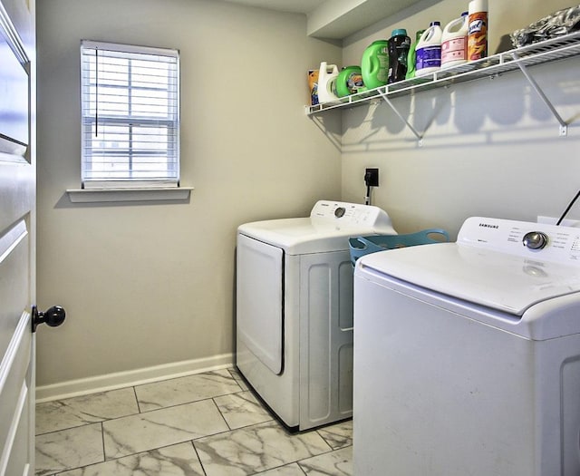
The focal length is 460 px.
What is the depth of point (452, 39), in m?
1.77
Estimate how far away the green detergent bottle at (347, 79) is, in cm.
253.1
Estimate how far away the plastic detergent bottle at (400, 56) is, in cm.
212.5
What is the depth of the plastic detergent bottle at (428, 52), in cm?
188.1
